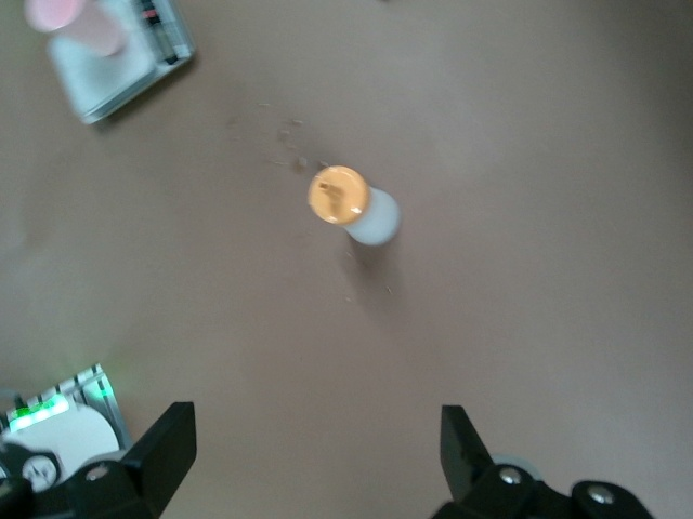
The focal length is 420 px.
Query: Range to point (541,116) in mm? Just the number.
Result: 491
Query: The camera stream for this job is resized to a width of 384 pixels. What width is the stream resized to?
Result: The stream is resized to a width of 384 pixels.
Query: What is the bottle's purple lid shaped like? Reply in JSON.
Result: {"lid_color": "yellow-orange", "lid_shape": "round", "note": "the lid is not purple"}
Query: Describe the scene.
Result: A small whitish bottle with a yellow-orange lid stands on a plain brownish-grey surface, with a few clear droplets or marks nearby. A pink cup sits on a pale device at the top left, and a device with a glowing green light is at the lower left. Two black gripper fingers reach in from the bottom edge.
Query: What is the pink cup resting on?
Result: The pink cup is on a pale, scale-like device with a dark strip.
